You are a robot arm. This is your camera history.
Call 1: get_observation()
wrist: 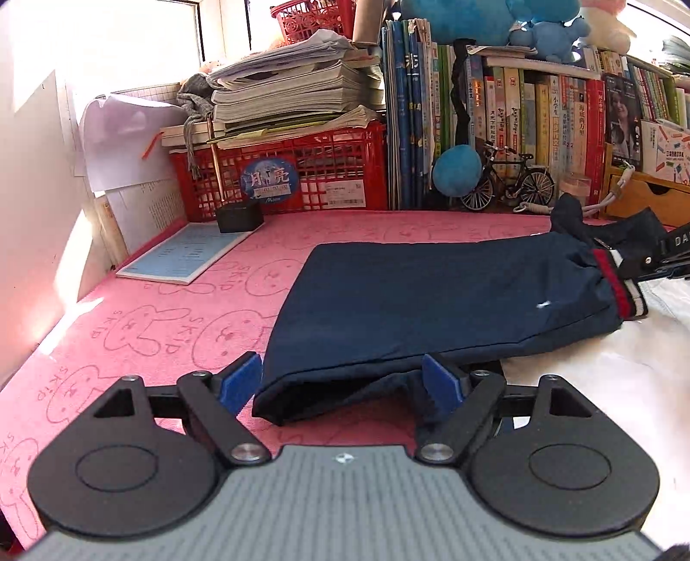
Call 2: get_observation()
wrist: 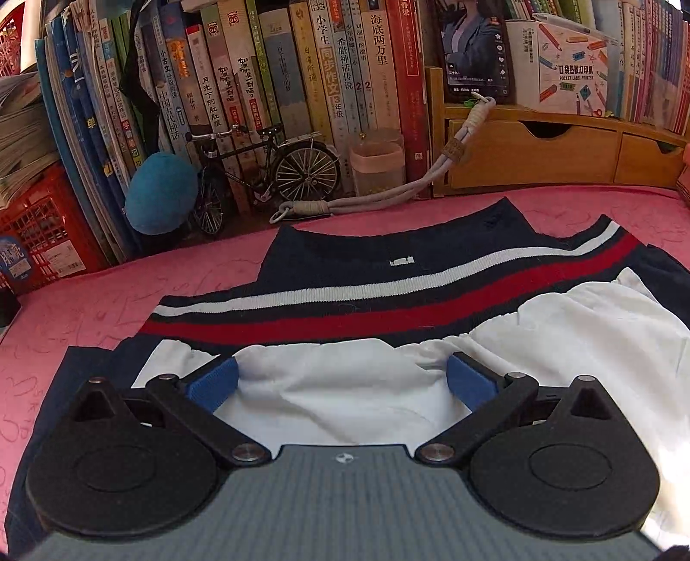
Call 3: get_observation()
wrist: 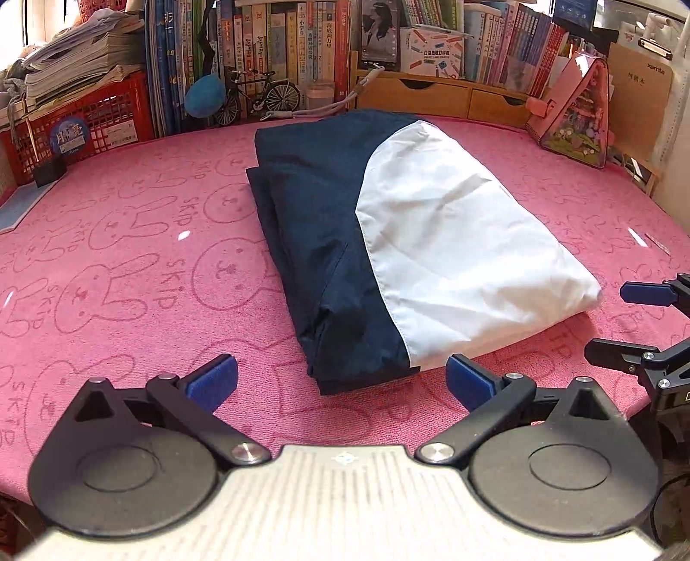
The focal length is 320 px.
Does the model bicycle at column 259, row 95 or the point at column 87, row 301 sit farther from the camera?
The model bicycle at column 259, row 95.
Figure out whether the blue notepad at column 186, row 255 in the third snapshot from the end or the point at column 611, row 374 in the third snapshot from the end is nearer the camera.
The point at column 611, row 374 in the third snapshot from the end.
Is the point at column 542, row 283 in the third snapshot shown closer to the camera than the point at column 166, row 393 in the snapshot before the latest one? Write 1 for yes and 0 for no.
0
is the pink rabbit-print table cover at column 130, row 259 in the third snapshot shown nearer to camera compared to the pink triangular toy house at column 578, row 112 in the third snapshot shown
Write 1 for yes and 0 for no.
1
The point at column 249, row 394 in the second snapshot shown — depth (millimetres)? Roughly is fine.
122 millimetres.
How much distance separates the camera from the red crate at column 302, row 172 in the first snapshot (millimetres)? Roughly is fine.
468 millimetres.
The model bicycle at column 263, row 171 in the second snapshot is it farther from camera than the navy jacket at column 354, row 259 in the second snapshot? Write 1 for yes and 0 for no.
1
